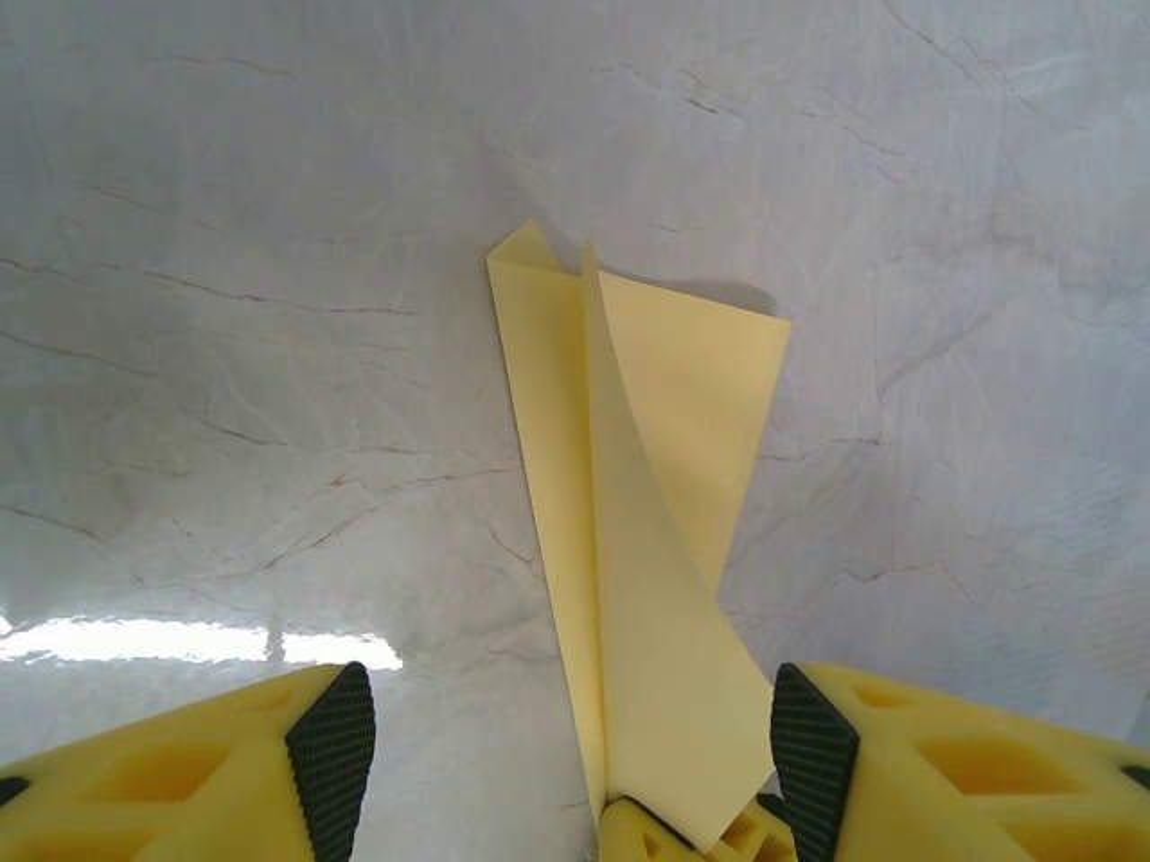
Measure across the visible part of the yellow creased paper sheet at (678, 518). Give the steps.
True size ≈ 13.4 cm
Edge pixels: (635, 282), (734, 815)
Apparent size = √((734 − 635)² + (815 − 282)²) = 542 px
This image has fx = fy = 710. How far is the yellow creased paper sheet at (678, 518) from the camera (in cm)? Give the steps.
Distance = focal length × true size / apparent size = 710 × 13.4 / 542 = 17.6 cm
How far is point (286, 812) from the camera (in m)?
0.067
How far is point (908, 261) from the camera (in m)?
0.211
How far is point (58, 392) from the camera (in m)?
0.103
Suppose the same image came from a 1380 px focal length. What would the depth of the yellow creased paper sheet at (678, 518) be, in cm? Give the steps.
Distance = focal length × true size / apparent size = 1380 × 13.4 / 542 = 34.1 cm
